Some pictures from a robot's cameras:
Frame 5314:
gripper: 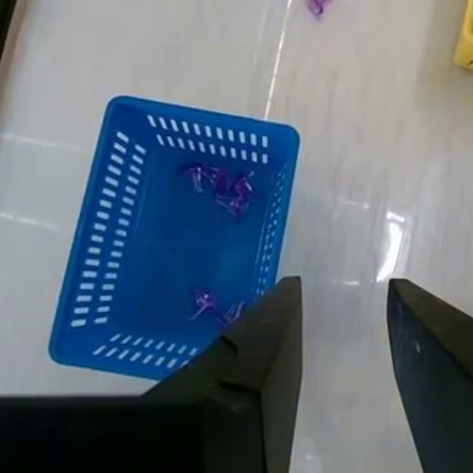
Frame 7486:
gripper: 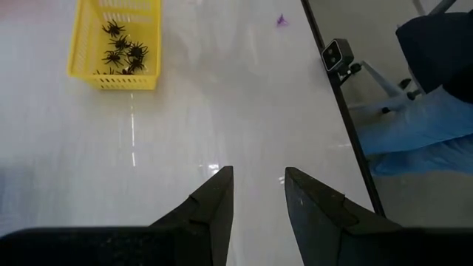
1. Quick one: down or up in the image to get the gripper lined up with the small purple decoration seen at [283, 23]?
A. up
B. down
A
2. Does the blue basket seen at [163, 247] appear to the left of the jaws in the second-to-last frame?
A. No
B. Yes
B
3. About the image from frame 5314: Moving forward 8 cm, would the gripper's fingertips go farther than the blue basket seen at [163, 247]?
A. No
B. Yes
A
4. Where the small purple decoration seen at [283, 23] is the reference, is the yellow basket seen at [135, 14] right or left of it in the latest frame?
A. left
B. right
A
